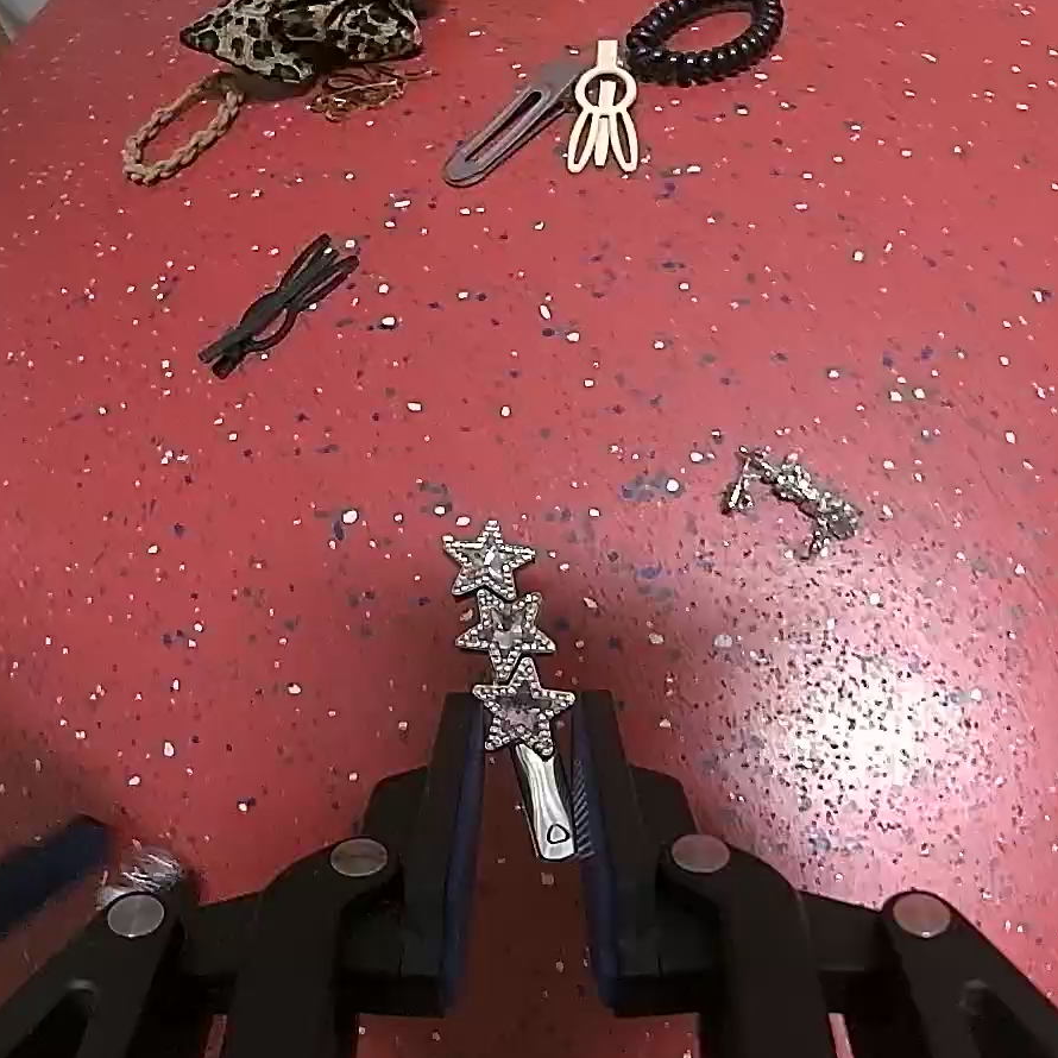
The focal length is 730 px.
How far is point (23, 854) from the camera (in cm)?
15.4
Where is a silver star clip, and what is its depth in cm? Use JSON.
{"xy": [491, 561], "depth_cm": 13.9}
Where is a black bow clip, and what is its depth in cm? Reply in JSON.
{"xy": [319, 266], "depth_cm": 21.1}
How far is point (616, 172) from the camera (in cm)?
19.8
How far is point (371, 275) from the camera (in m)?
0.208
